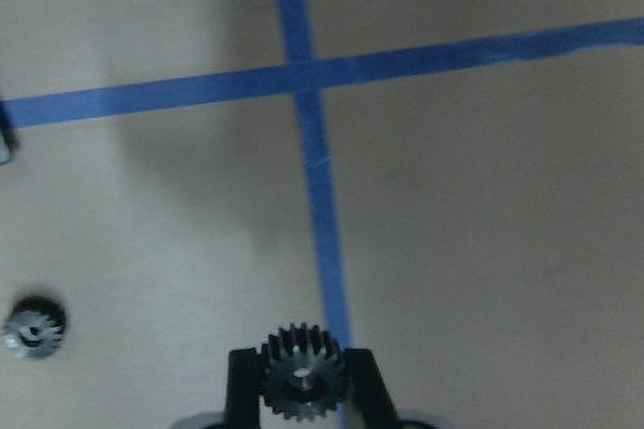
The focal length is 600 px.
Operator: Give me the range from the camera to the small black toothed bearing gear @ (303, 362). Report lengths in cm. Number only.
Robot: 14.4
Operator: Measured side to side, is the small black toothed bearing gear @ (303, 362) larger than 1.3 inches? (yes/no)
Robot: No
